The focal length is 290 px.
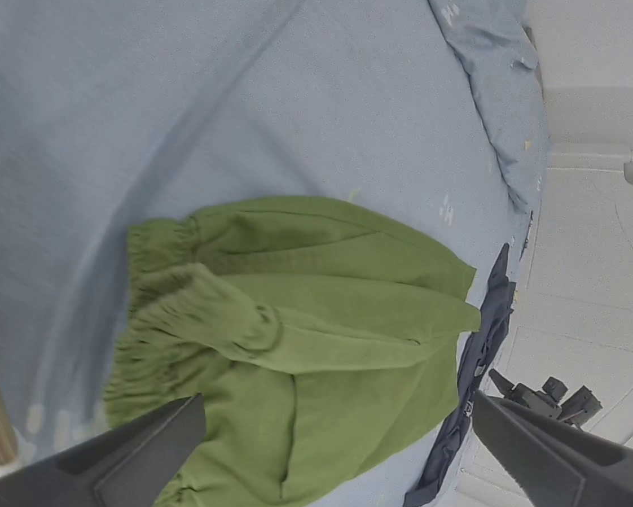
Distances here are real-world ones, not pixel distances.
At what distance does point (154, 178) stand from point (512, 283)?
103.0cm

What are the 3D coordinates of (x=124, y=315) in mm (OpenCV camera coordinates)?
(-93, 30, 126)

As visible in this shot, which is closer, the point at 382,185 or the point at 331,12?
the point at 331,12

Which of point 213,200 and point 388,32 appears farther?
point 388,32

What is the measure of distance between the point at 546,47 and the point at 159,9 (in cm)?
167.6

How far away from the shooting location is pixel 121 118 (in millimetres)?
113

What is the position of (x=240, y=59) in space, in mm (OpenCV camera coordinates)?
(-45, -111, 149)

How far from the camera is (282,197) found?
0.170 meters

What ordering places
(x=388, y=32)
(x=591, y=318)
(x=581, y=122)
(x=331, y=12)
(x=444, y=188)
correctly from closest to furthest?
(x=331, y=12), (x=388, y=32), (x=444, y=188), (x=591, y=318), (x=581, y=122)

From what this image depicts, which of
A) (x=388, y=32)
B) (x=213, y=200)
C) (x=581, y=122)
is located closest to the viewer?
(x=213, y=200)

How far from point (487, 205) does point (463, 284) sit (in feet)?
0.630

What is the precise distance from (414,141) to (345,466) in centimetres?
31.7

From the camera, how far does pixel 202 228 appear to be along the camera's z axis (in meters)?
0.136

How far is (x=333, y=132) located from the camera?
209mm

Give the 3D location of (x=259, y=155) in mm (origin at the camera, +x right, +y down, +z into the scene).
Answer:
(-35, -58, 169)

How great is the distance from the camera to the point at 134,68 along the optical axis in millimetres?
112

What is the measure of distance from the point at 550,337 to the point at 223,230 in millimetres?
1067

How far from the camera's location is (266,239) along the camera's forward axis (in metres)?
0.164

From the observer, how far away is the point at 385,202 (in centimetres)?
26.8

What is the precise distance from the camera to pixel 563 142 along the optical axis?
38.24 inches

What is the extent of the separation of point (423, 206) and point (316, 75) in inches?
7.78

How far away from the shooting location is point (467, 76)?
1.272 ft
